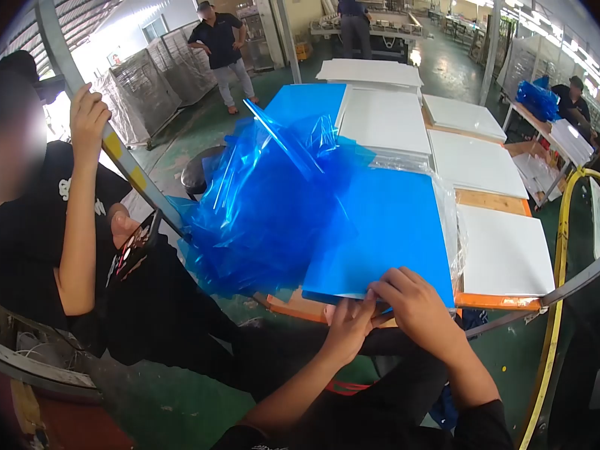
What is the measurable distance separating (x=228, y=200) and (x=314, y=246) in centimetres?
19.7

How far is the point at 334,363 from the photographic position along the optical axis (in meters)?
0.297

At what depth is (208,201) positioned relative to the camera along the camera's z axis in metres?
0.470

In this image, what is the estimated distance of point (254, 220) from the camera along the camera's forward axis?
0.425 metres

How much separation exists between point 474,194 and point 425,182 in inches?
7.93

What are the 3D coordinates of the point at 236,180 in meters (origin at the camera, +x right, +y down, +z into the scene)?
(-0.130, -0.092, 0.454)

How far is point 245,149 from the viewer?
47.0 cm

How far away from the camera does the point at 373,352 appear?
2.563 ft

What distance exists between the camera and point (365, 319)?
0.298 meters

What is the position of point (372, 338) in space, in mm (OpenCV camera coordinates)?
(276, 431, 770)

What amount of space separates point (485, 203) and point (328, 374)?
2.028 ft

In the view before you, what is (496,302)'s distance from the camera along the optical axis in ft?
1.230

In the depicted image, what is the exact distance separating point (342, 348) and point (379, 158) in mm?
439

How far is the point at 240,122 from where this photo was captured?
1.691ft

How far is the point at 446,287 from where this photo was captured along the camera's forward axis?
12.31 inches

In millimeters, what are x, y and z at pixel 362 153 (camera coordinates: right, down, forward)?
(141, -161, 487)
